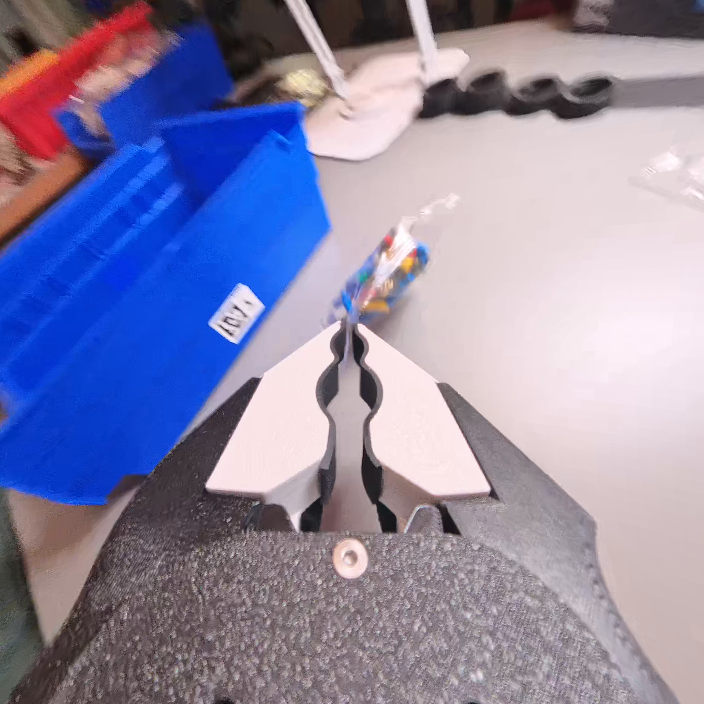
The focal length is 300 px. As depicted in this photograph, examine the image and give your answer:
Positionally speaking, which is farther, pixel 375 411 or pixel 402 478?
pixel 375 411

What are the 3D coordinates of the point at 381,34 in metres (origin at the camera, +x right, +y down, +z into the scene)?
(0.172, -1.829, 1.701)

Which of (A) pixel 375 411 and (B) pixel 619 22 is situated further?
(B) pixel 619 22

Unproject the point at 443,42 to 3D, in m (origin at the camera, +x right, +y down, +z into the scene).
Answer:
(0.131, -0.443, 0.423)

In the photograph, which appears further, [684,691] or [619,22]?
[619,22]

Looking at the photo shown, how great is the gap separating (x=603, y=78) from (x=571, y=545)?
385 mm

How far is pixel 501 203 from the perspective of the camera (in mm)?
244

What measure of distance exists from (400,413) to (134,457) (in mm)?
204

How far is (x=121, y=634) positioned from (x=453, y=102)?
0.445m

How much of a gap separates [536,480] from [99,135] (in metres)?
0.838

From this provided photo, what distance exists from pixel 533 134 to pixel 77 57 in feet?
3.029

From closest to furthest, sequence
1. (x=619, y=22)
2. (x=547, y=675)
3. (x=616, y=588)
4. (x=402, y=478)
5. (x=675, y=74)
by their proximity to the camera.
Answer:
1. (x=547, y=675)
2. (x=402, y=478)
3. (x=616, y=588)
4. (x=675, y=74)
5. (x=619, y=22)

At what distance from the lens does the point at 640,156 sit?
223 millimetres

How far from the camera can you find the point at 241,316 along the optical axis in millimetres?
236

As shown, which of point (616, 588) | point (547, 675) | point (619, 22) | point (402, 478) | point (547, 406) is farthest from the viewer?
point (619, 22)

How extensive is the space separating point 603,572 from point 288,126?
0.328 meters

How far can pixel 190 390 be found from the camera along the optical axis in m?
0.219

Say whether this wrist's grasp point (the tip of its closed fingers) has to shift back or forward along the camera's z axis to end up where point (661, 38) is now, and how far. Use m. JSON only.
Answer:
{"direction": "forward", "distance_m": 0.128}

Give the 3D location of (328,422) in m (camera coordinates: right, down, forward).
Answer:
(-0.006, 0.019, 0.080)

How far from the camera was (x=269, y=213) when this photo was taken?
0.223 metres

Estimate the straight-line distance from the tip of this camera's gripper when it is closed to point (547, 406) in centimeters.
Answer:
11.7

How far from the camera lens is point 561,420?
158mm

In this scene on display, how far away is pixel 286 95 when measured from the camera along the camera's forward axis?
51.5 centimetres

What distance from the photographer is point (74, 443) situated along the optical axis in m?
0.163

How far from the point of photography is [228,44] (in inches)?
121.89

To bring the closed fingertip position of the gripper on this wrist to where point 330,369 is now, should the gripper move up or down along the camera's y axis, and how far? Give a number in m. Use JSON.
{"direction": "down", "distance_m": 0.020}

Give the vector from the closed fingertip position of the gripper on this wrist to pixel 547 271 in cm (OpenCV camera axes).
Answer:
(13.3, -4.0, 4.9)
